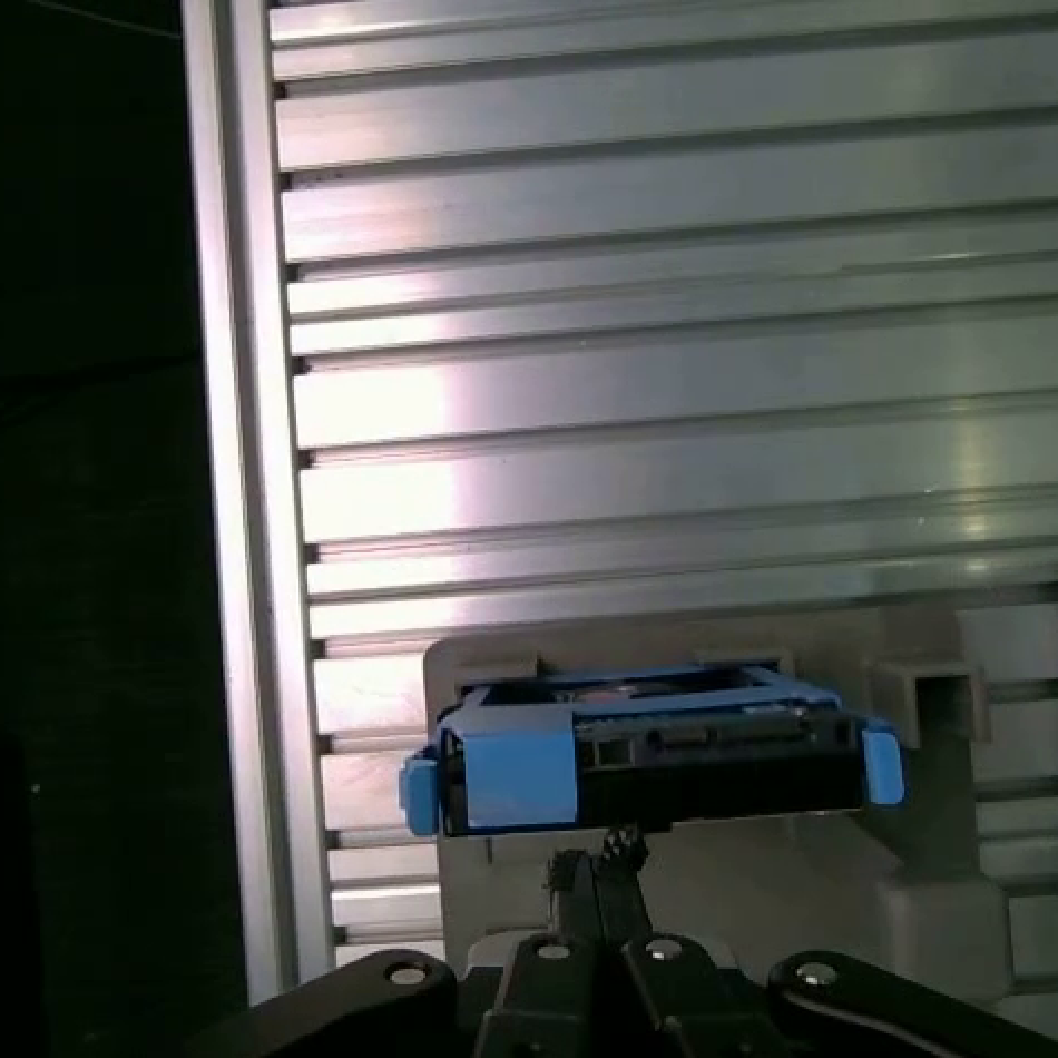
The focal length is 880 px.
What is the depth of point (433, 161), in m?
0.371
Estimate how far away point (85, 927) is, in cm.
117.5
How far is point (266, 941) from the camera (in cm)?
36.2
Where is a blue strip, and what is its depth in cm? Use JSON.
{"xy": [878, 740], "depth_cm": 20.0}
